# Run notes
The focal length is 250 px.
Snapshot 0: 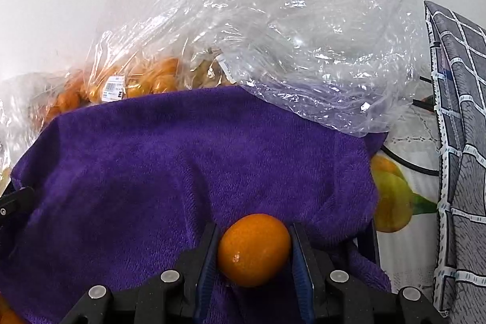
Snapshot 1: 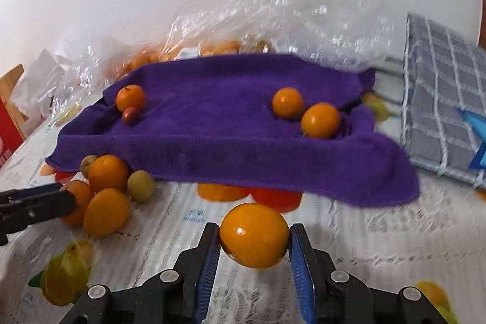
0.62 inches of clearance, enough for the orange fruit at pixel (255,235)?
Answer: No.
